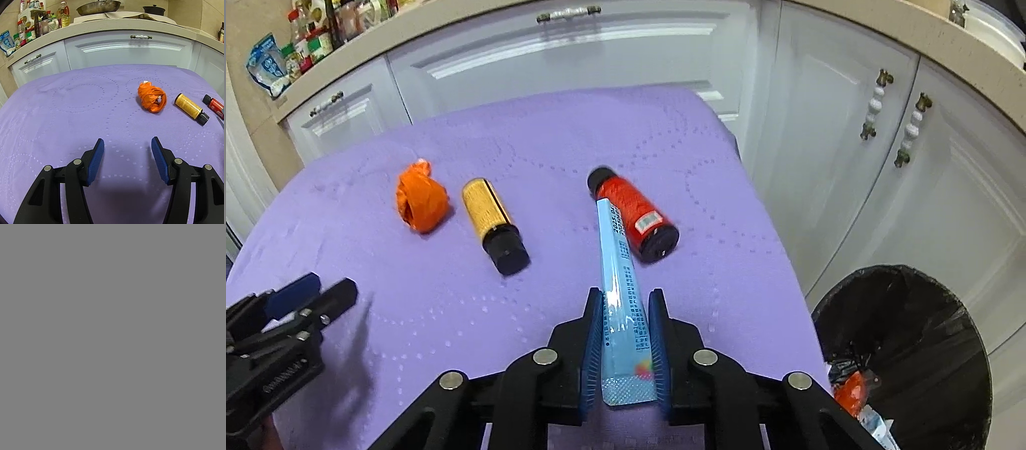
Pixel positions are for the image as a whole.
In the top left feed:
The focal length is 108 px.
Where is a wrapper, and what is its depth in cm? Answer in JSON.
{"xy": [152, 99], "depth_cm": 16.5}
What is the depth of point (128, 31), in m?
0.425
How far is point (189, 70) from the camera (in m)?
0.333
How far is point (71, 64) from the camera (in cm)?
48.0
